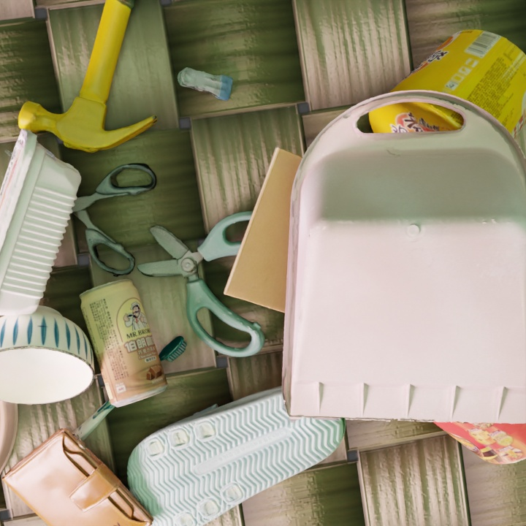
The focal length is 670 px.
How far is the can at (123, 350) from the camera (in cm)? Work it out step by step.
Edges: (105, 283), (140, 401)
True size ≈ 12.1 cm
Size in the image = sqrt((140 - 105)^2 + (401 - 283)^2) = 123 px
Depth = focal length * true size / size in the image = 670 * 12.1 / 123 = 65.9 cm
